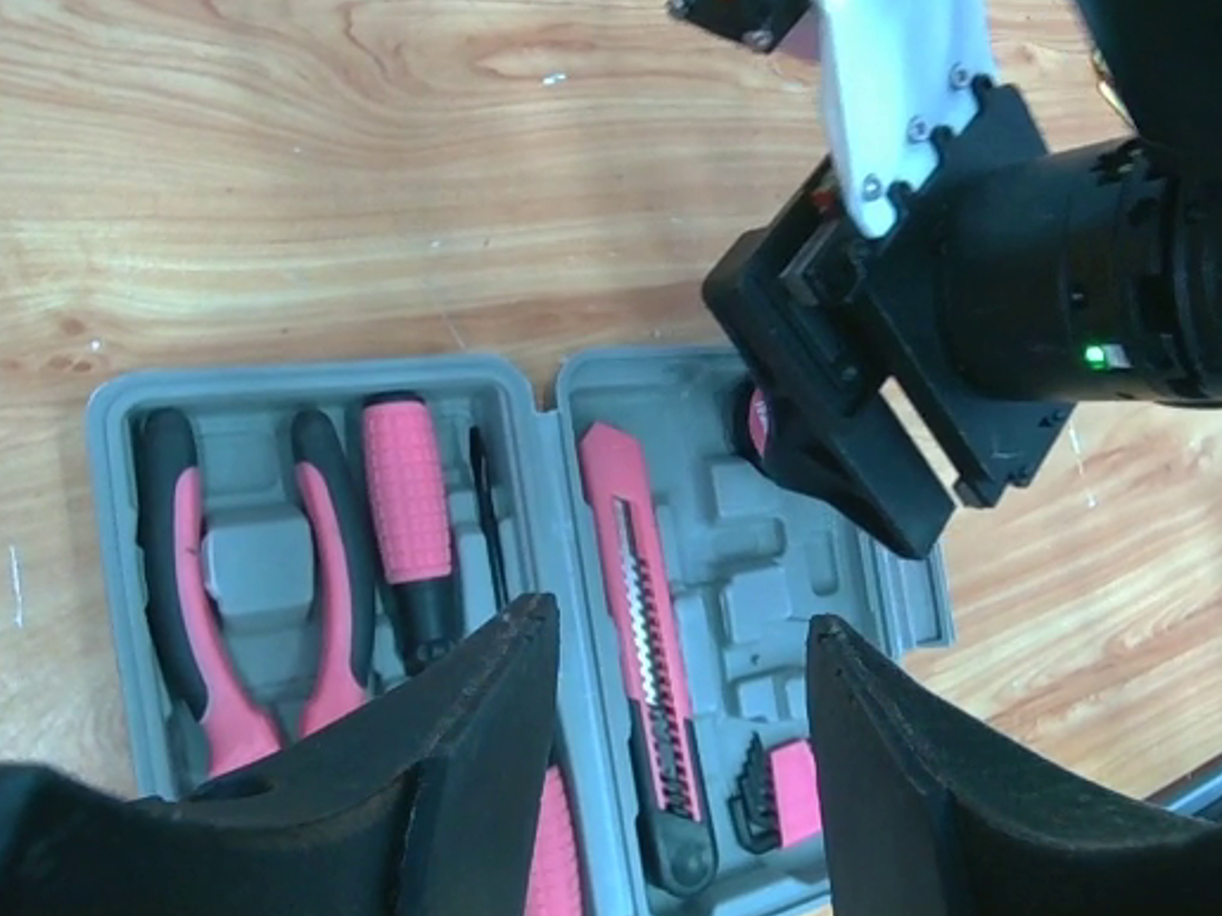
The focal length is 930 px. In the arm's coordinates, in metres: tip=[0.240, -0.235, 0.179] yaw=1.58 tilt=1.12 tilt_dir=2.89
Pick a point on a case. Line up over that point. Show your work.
Case: at (760, 558)
Spot straight below the gripper: (437, 648)
Gap right in the picture ~ 0.112 m
Gap up in the picture ~ 0.037 m
Picture right, in the arm's axes = (cos(yaw), sin(yaw)) = (cos(1.58), sin(1.58)) = (-0.009, 1.000)
Picture up, in the arm's axes = (-sin(yaw), cos(yaw)) = (-1.000, -0.009)
Move = gap right * picture right + gap up * picture up = 0.112 * (-0.009, 1.000) + 0.037 * (-1.000, -0.009) = (-0.038, 0.112) m
Goal = tip + move = (0.240, -0.235) + (-0.038, 0.112) = (0.202, -0.123) m
Length of the move = sqrt((-0.038)**2 + 0.112**2) = 0.118 m
Lined up to begin with (within 0.02 m)? 0.118 >= 0.02, so no
